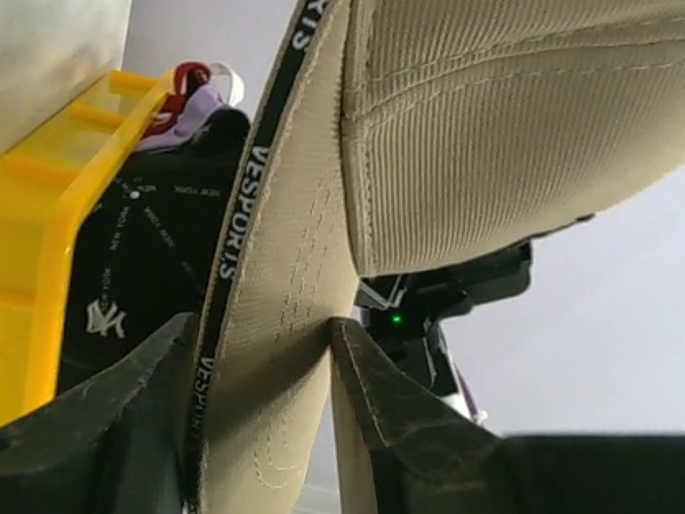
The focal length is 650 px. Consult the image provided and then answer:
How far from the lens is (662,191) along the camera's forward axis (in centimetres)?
81.7

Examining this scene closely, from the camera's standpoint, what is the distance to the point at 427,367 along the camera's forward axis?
0.444 metres

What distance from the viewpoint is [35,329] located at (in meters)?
0.282

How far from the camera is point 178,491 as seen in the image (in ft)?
0.396

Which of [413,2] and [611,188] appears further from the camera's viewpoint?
[611,188]

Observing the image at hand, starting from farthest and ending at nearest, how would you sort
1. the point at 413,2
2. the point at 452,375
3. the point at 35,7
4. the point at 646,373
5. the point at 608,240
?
the point at 646,373
the point at 608,240
the point at 452,375
the point at 35,7
the point at 413,2

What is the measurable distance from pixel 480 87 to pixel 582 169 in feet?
0.099

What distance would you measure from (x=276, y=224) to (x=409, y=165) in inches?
1.12

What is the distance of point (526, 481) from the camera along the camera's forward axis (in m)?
0.038

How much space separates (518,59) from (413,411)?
62mm

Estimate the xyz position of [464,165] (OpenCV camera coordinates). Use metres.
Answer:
(0.023, -0.017, 0.123)

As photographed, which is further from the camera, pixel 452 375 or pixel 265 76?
pixel 265 76

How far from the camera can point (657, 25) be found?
0.112 m

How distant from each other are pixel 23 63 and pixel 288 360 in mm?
294

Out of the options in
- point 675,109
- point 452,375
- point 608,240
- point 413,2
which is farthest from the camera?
point 608,240

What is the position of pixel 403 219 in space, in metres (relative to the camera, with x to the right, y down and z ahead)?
(0.012, -0.007, 0.129)

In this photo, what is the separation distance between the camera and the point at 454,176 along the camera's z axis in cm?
12.4

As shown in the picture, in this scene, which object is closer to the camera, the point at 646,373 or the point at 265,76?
the point at 265,76

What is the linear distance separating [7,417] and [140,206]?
0.229 m

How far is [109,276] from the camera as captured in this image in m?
0.485

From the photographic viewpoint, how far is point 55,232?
0.871 ft

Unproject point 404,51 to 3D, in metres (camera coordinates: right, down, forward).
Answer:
(0.010, -0.033, 0.105)

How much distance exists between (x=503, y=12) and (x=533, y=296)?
31.31 inches
